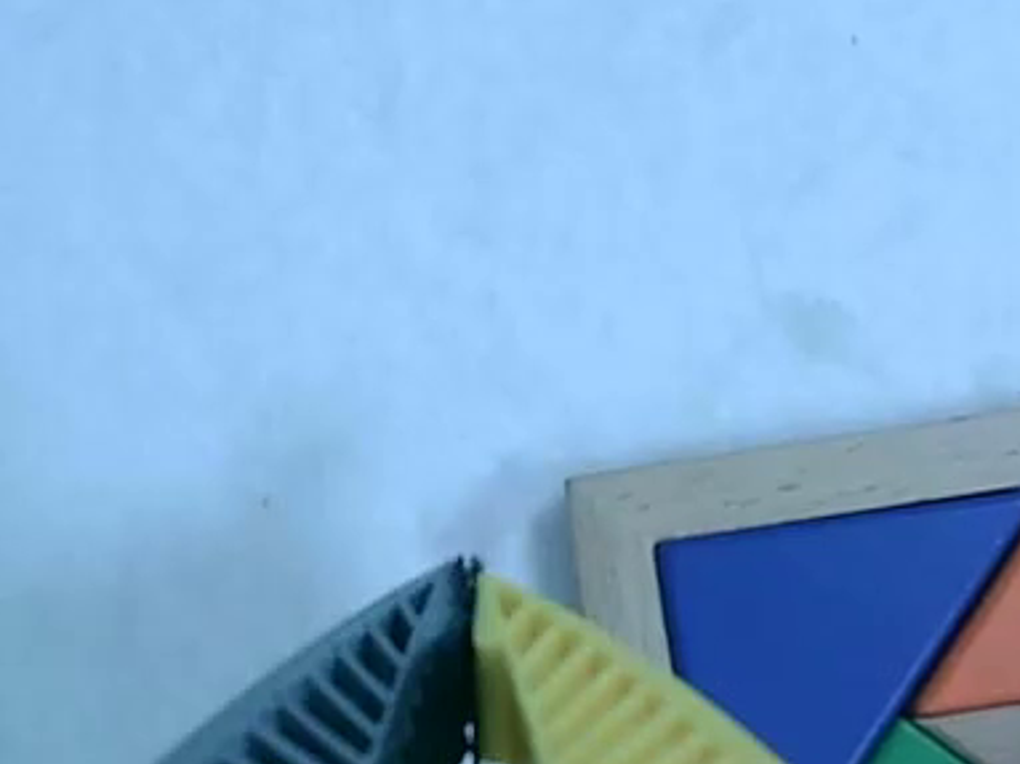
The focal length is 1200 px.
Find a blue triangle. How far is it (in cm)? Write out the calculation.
Pixel: (813, 624)
Edges: (847, 517), (879, 738)
Apparent size = sqrt((879 - 847)^2 + (738 - 517)^2) = 223 px
True size ≈ 2.6 cm
Distance = focal length * true size / apparent size = 1200 * 2.6 / 223 = 14.0 cm
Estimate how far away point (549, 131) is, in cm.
17.2
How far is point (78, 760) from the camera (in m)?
0.152
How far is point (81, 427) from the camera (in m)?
0.163
